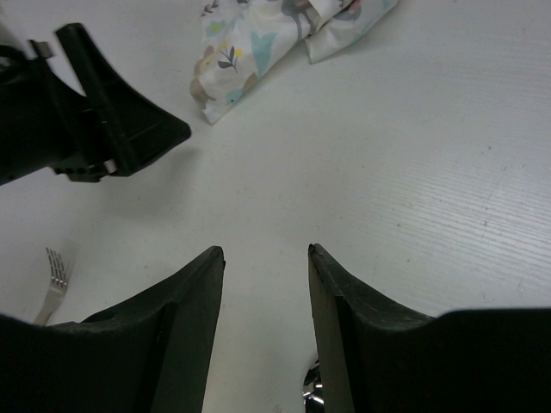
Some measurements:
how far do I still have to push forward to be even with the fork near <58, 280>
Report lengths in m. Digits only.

0.093

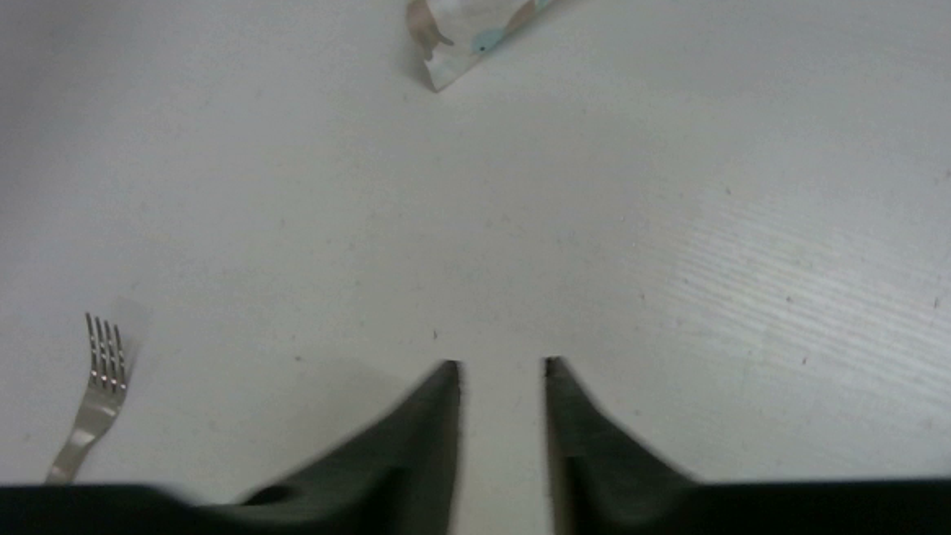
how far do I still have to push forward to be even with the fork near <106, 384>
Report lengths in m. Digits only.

0.099

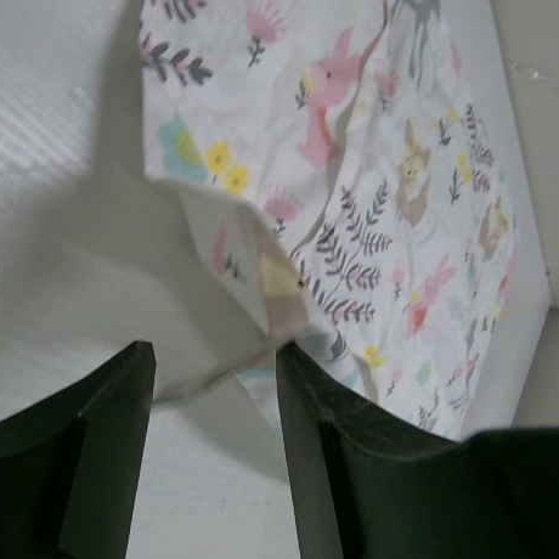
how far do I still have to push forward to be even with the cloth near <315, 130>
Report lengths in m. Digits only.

0.136

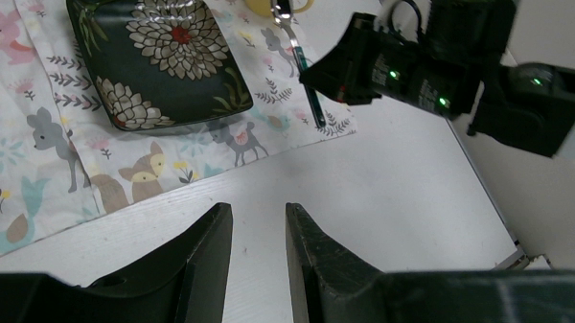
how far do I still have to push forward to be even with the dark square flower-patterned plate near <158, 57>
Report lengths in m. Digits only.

0.332

